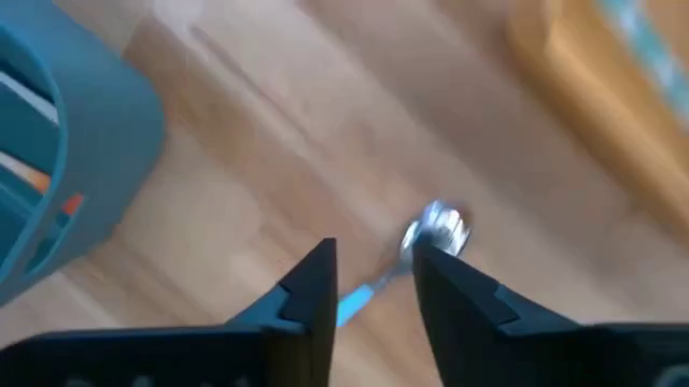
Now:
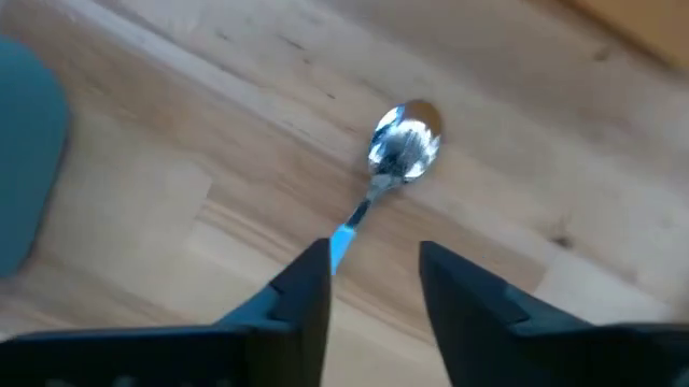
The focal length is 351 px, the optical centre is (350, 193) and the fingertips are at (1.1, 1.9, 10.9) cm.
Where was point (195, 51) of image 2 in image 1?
[282, 113]
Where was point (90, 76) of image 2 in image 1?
[191, 110]
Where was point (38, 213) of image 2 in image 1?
[123, 206]
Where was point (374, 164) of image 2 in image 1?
[405, 247]
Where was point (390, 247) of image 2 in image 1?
[399, 312]
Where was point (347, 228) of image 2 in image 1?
[368, 287]
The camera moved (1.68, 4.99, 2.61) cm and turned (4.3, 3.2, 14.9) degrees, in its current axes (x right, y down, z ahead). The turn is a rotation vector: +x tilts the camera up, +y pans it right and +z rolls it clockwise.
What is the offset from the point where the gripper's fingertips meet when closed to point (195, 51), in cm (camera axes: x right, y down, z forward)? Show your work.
In image 1: (282, 113)
Lens distortion: small
Without the rotation = (282, 113) rotated by (-4.3, -3.2, -14.9) degrees = (248, 162)
Disparity in y = 162 - 51 = 111 px
Pixels from centre = 162 - 193 = -31 px
Depth = (focal length * move down - pixels from centre * move ahead) / disparity = (351 * 4.99 - (-31) * 2.61) / 111 = (1751.49 - (-80.91)) / 111 = 1832.4 / 111 = 16.5 cm
Right of the camera: about -7.4 cm
Down from the camera: about -6.8 cm
Offset = (right, down, depth) - fingertips = (-7.4, -6.8, 16.5) - (1.1, 1.9, 10.9) = (-8.5, -8.7, 5.6) cm
Would the fingertips close on that exact spot? no
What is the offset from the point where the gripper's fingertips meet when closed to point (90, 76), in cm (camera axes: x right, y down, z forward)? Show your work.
In image 1: (191, 110)
Lens distortion: small
Without the rotation = (191, 110) rotated by (-4.3, -3.2, -14.9) degrees = (156, 182)
Disparity in y = 182 - 76 = 106 px
Pixels from centre = 182 - 193 = -11 px
Depth = (focal length * move down - pixels from centre * move ahead) / disparity = (351 * 4.99 - (-11) * 2.61) / 106 = (1751.49 - (-28.71)) / 106 = 1780.2 / 106 = 16.8 cm
Right of the camera: about -12.6 cm
Down from the camera: about -5.7 cm
Offset = (right, down, depth) - fingertips = (-12.6, -5.7, 16.8) - (1.1, 1.9, 10.9) = (-13.7, -7.6, 5.9) cm
Would the fingertips close on that exact spot? no
